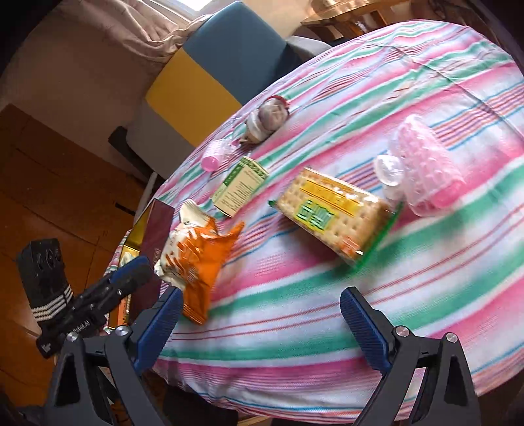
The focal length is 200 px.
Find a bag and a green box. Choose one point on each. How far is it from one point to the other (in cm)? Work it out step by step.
Bag: pixel (196, 259), depth: about 19.1 cm
Green box: pixel (241, 187), depth: about 23.3 cm
Offset across the image: about 8.9 cm
Depth offset = 23.3 - 19.1 = 4.2 cm
Total distance = sqrt(offset across the image^2 + depth offset^2) = sqrt(8.9^2 + 4.2^2) = 9.8 cm
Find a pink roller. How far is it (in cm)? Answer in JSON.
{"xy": [426, 170], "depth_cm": 8.2}
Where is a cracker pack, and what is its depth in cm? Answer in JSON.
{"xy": [334, 213], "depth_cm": 13.1}
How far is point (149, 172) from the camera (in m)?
1.290
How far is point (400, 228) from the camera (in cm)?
10.9
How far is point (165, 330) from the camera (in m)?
0.083
